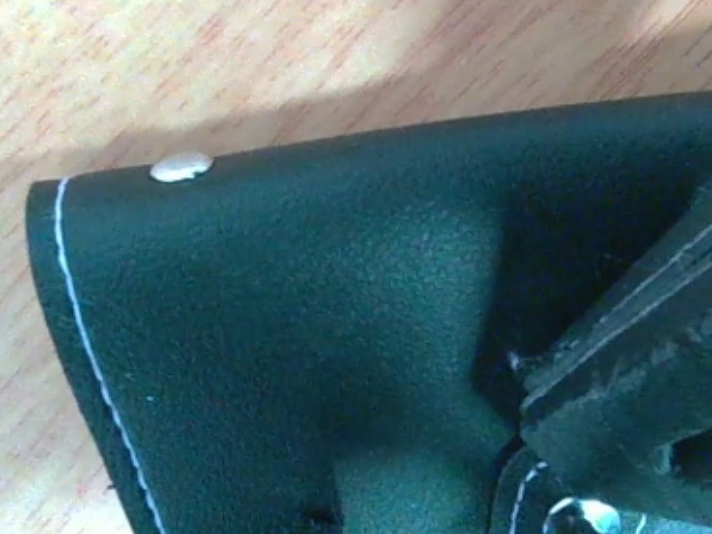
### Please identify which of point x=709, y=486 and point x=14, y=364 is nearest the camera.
point x=709, y=486

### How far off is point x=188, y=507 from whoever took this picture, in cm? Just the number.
8.9

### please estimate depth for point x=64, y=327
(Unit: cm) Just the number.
8.1

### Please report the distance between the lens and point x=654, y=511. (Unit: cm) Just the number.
7.9

